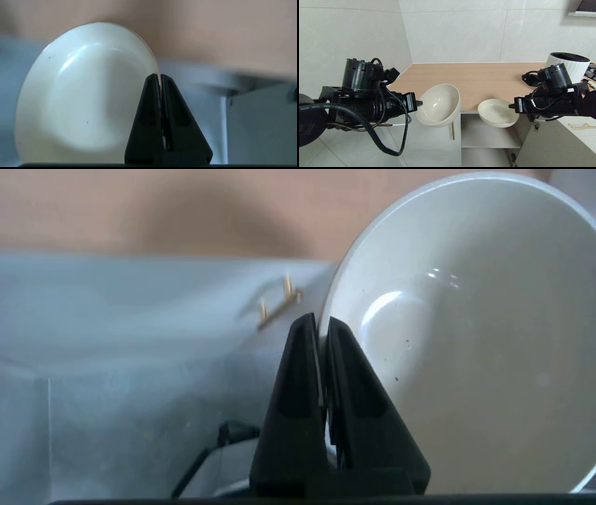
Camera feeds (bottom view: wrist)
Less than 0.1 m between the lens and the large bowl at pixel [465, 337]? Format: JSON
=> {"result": false}
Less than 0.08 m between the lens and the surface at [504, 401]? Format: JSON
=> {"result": false}
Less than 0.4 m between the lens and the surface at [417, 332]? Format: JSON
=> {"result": true}
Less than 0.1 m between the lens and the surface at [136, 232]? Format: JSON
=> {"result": false}
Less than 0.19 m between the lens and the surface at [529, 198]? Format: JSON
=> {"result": true}
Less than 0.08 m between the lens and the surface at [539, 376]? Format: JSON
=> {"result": false}
